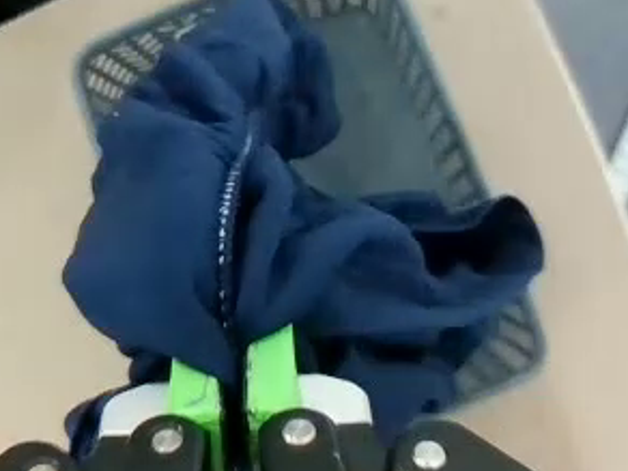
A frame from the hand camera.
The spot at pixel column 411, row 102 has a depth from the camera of 23.2 inches.
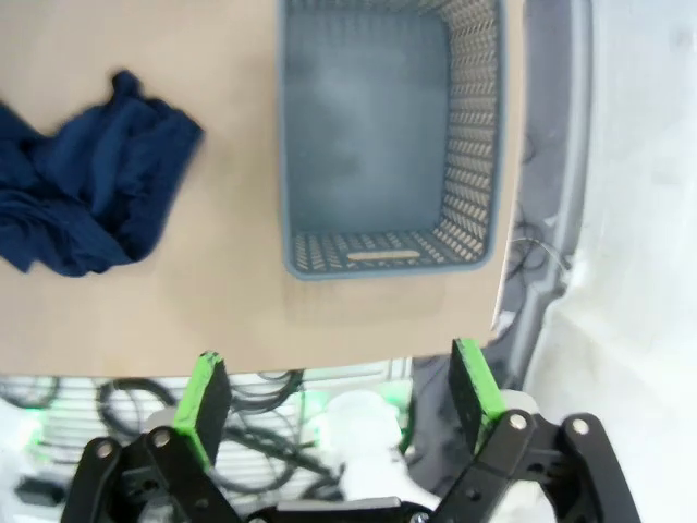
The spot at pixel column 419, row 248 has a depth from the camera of 17.8 inches.
